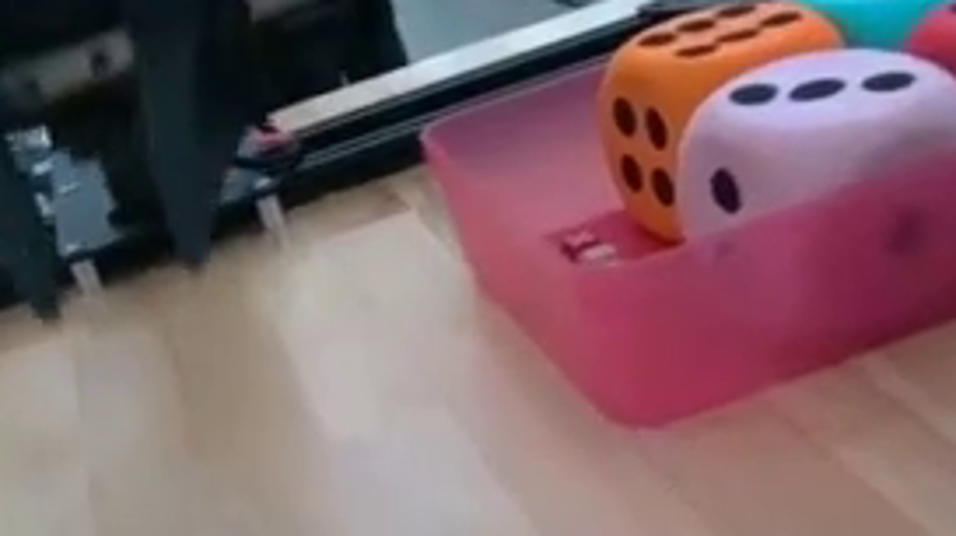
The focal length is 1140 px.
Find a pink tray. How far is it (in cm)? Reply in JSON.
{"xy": [695, 320], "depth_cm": 37.1}
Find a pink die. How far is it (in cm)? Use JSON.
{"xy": [828, 117], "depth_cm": 36.9}
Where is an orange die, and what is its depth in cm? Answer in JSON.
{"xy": [674, 64], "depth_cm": 44.1}
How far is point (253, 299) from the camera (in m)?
0.56
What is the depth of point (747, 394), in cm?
39.1
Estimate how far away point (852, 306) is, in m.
0.38
